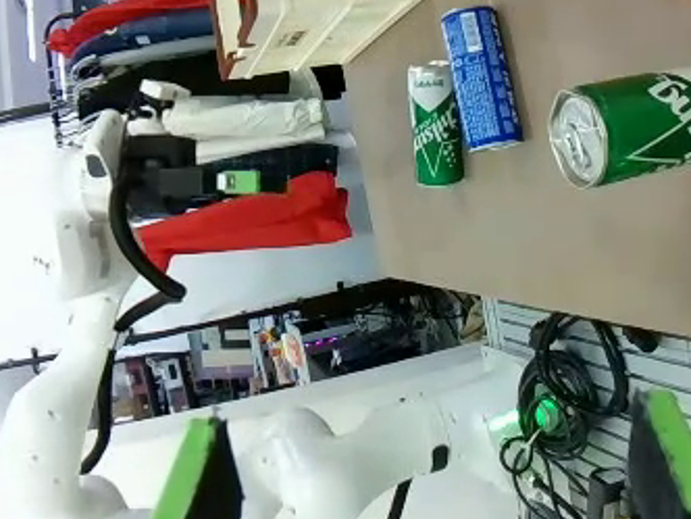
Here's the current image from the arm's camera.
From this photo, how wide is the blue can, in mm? Around 51 millimeters.
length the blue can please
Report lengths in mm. Around 128 millimeters.
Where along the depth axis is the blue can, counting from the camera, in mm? Around 675 millimeters.
